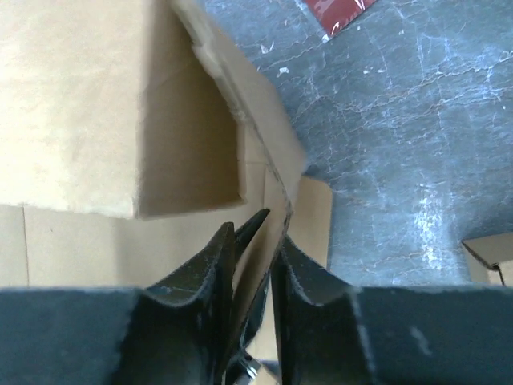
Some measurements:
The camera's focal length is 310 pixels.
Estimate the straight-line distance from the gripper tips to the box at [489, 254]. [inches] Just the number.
5.6
